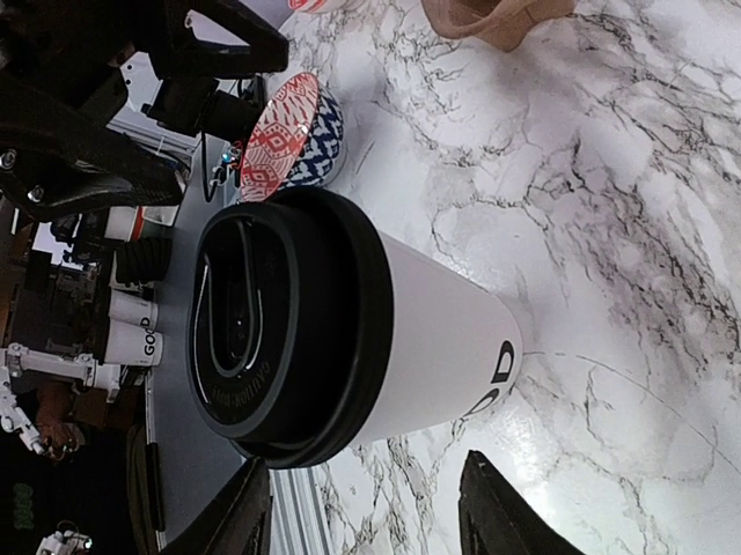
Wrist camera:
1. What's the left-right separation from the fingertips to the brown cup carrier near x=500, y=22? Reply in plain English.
The lateral move that lines the hand up with the brown cup carrier near x=500, y=22 is 72 millimetres to the right.
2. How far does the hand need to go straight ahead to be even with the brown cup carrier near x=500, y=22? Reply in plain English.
The forward distance from the fingertips along the gripper's pointing direction to the brown cup carrier near x=500, y=22 is 149 millimetres.
